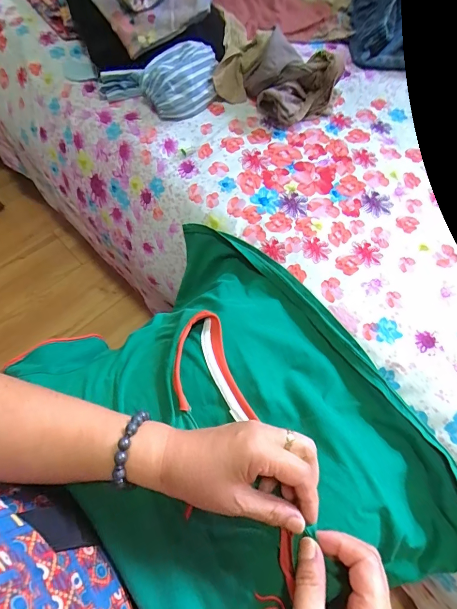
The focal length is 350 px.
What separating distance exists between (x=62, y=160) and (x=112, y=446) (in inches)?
22.22

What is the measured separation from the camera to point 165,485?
0.905 feet

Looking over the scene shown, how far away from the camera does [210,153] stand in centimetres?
51.6

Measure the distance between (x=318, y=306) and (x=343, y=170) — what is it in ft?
0.679

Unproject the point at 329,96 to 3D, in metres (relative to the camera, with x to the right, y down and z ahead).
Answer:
(0.150, -0.307, 0.522)

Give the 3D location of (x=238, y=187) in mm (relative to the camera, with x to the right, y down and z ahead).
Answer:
(15, -164, 493)

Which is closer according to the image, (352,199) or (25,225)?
(352,199)

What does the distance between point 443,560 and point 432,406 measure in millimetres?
151

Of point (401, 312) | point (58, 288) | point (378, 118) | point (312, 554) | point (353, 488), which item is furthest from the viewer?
point (58, 288)

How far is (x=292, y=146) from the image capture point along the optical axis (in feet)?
1.712

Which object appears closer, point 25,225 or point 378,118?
point 378,118

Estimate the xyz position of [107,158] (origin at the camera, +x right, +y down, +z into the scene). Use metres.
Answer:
(-0.192, -0.231, 0.560)

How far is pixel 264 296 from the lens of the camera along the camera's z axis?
1.433ft

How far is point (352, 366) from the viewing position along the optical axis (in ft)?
1.308

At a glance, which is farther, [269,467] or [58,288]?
[58,288]

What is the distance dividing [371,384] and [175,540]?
9.72 inches

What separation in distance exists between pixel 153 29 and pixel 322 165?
1.005 feet

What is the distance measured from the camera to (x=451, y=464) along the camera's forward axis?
0.347 meters

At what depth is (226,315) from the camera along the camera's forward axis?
40.4 cm

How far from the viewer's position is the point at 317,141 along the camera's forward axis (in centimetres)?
52.4

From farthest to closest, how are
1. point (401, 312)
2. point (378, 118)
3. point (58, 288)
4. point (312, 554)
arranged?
point (58, 288) > point (378, 118) > point (401, 312) > point (312, 554)

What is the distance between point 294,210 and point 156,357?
26.4cm

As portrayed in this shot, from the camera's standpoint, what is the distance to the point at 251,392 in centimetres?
36.8
